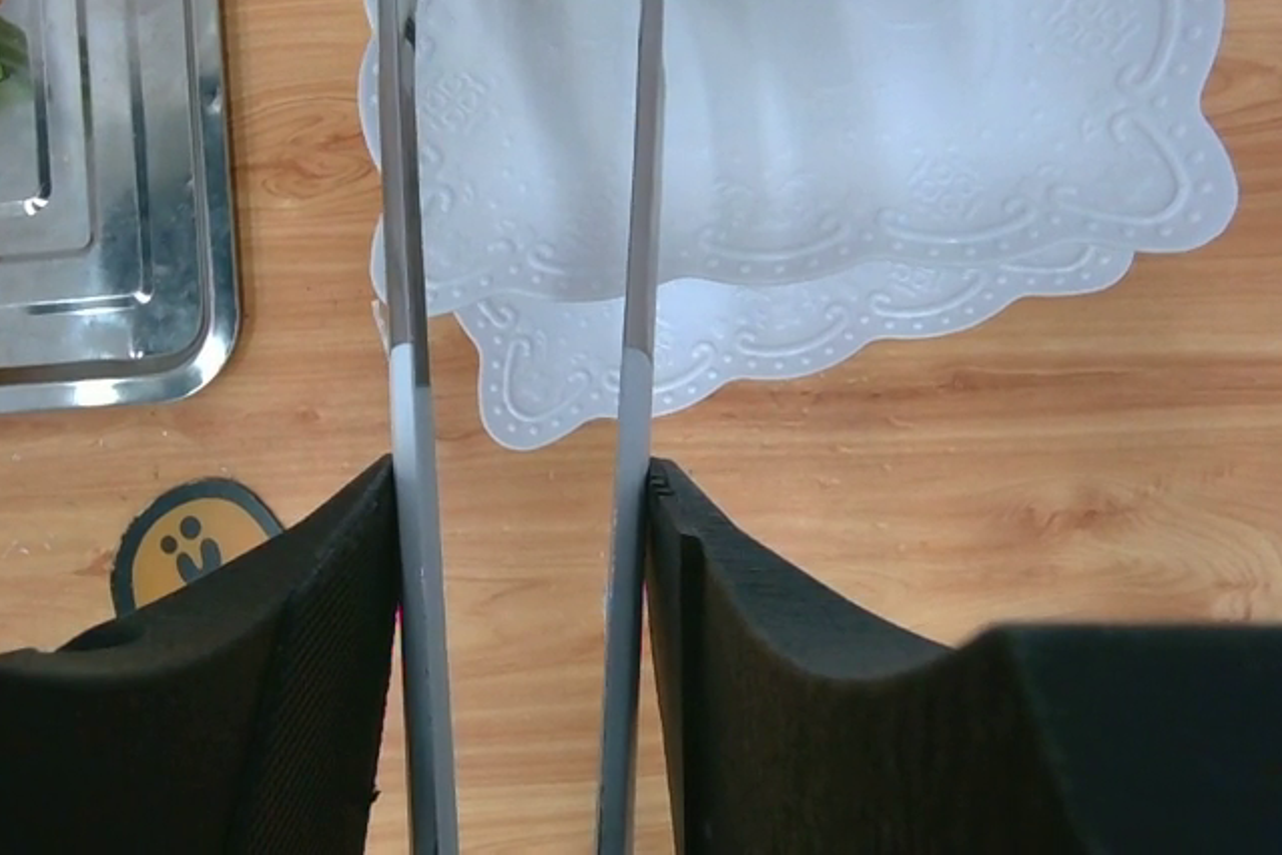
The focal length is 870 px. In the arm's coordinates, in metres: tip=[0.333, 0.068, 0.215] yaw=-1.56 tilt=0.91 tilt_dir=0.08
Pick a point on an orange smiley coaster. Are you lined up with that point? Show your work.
Orange smiley coaster: at (207, 522)
Spot straight below the gripper: (595, 434)
Gap right in the image ~ -0.163 m
Gap up in the image ~ -0.038 m
Image right, in the arm's axes = (cos(yaw), sin(yaw)) = (cos(-1.56), sin(-1.56)) = (0.011, -1.000)
Image up, in the arm's axes = (-sin(yaw), cos(yaw)) = (1.000, 0.011)
Move = gap right * image right + gap up * image up = -0.163 * (0.011, -1.000) + (-0.038) * (1.000, 0.011) = (-0.040, 0.163) m
Goal = tip + move = (0.333, 0.068) + (-0.040, 0.163) = (0.293, 0.231) m
Length of the move = sqrt((-0.040)**2 + 0.163**2) = 0.168 m
Lined up (within 0.02 m)? 0.168 >= 0.02, so no
